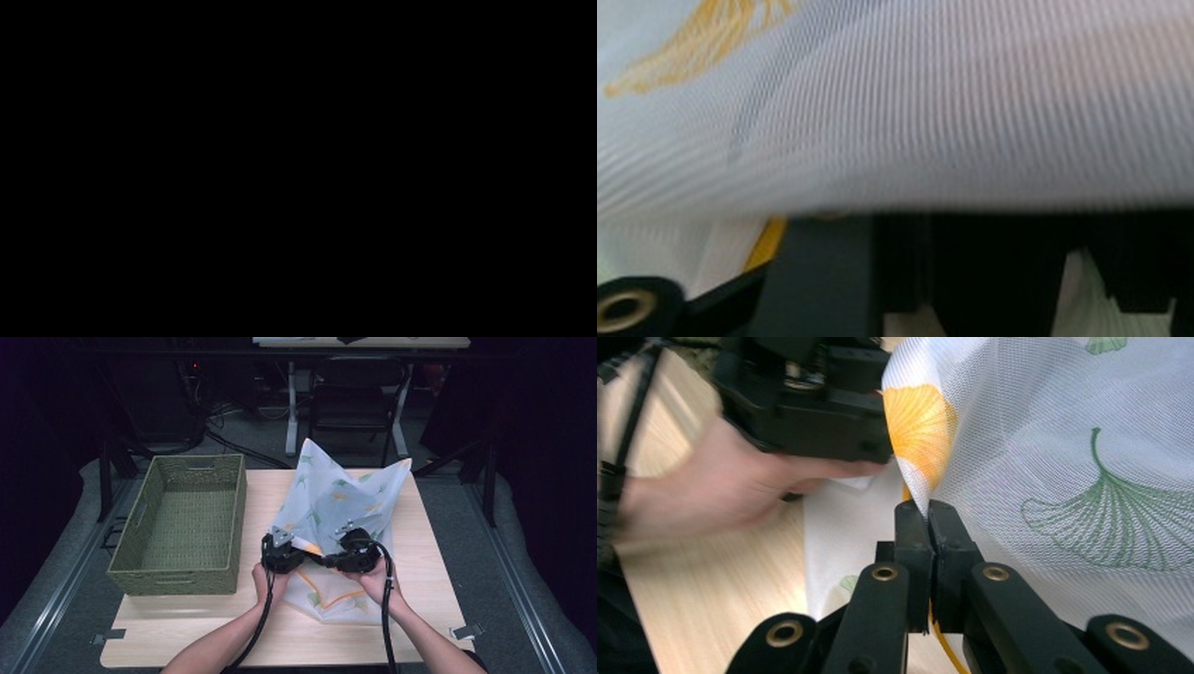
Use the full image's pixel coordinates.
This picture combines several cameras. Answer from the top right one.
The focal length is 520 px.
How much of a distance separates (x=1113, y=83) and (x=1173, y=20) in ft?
0.039

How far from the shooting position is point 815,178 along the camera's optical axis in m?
0.084

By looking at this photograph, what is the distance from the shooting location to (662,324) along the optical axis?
0.202ft

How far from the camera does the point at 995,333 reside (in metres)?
0.111

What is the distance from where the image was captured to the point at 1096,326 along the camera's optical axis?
11.1 centimetres

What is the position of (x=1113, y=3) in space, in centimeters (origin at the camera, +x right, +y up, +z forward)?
(3.0, 2.3, 6.8)

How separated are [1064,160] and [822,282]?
3.6cm

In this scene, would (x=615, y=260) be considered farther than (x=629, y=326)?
Yes

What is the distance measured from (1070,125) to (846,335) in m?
0.039

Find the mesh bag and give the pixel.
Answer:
[1002, 23]

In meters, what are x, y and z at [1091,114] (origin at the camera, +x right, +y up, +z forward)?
(0.027, 0.007, 0.067)

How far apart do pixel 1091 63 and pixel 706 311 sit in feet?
0.193

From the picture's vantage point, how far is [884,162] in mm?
80

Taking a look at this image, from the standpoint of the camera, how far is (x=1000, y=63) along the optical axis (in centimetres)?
7.2

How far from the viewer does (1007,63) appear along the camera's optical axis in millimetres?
71

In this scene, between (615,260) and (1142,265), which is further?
(615,260)

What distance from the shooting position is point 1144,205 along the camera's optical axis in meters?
0.072
